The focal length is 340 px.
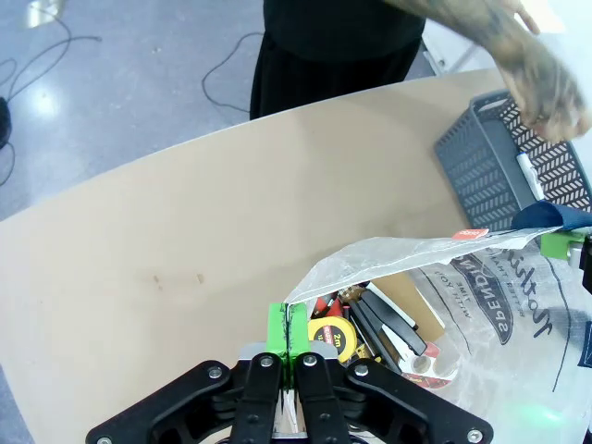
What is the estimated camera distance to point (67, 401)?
13.79 inches

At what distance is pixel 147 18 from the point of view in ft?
5.026

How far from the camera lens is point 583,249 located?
0.479ft

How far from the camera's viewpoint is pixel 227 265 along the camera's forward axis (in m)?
0.425

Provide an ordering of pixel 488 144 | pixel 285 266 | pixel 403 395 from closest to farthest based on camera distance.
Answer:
pixel 403 395 < pixel 488 144 < pixel 285 266

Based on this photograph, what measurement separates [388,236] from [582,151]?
97.3 cm

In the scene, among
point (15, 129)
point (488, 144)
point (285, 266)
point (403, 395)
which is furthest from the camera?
point (15, 129)

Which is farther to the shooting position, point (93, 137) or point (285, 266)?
point (93, 137)

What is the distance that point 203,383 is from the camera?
90 millimetres

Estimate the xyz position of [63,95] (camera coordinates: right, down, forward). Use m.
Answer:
(-1.218, -0.688, 1.372)

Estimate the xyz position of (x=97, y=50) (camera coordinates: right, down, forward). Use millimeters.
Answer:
(-1093, -974, 1449)

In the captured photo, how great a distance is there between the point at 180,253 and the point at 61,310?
19.7 cm

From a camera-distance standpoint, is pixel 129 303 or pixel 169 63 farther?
pixel 169 63

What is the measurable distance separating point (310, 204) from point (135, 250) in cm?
24.5

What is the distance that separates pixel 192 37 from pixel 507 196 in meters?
1.734

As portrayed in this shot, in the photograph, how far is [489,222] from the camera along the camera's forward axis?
375mm

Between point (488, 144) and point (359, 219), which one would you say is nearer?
point (488, 144)

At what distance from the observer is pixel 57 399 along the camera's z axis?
13.72 inches

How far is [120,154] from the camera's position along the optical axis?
1.351 meters

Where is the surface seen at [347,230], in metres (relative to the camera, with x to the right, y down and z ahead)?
(0.071, 0.005, 0.458)

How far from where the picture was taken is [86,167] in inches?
51.88

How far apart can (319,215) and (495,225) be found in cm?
23.3

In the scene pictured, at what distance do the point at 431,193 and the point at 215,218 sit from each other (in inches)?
12.68
